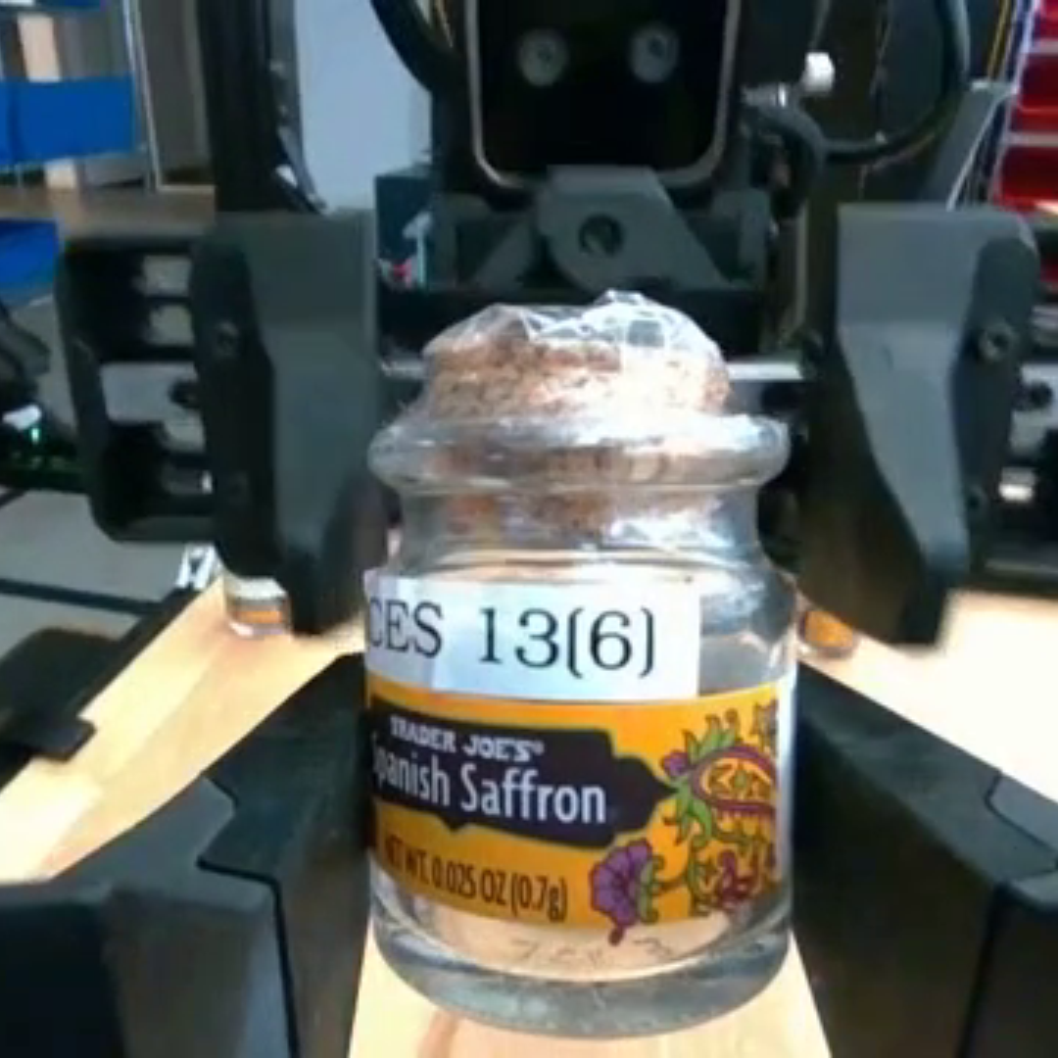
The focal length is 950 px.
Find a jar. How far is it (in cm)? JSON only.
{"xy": [577, 598], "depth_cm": 7.8}
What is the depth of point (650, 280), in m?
0.161
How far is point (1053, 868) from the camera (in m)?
0.061
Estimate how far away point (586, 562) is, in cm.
8.1
